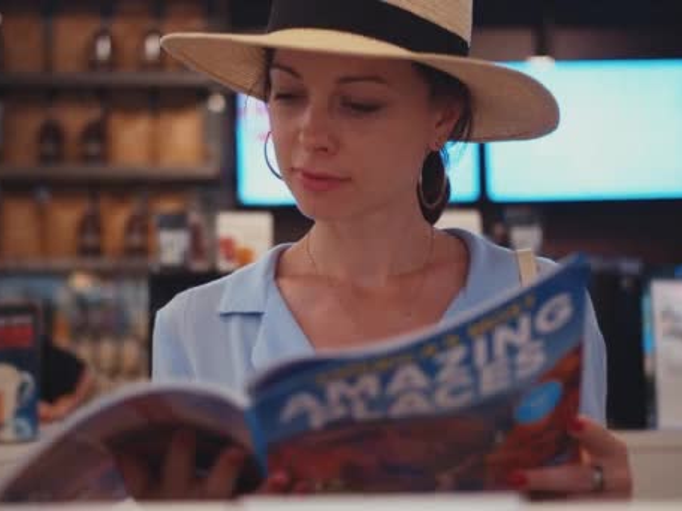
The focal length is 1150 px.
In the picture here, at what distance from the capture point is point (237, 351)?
1.37 m

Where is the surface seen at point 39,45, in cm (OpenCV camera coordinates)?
(-148, -104, 565)

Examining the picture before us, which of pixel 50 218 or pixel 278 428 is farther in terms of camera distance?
pixel 50 218

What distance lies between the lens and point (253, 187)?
506cm

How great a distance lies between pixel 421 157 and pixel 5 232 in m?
4.58

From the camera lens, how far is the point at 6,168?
5.49 m

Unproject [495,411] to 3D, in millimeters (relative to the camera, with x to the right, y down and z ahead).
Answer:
(104, 105, 776)

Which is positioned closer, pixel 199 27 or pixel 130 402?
pixel 130 402

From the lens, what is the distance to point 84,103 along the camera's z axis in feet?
18.6

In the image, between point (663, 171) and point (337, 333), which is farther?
point (663, 171)

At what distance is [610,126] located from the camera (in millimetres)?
5047

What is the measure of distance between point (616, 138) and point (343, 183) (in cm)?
397

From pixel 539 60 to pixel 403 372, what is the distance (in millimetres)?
4592

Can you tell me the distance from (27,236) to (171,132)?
87 centimetres

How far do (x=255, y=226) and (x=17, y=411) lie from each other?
0.96 m

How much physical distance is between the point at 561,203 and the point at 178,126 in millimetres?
1886

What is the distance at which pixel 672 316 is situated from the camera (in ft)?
9.21

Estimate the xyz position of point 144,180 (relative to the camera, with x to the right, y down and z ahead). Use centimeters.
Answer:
(-96, -37, 562)

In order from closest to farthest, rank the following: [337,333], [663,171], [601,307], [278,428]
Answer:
1. [278,428]
2. [337,333]
3. [601,307]
4. [663,171]

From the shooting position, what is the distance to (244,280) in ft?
4.75

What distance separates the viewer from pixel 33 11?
567 centimetres

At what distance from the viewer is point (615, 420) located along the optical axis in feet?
9.47

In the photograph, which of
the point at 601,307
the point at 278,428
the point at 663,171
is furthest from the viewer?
the point at 663,171
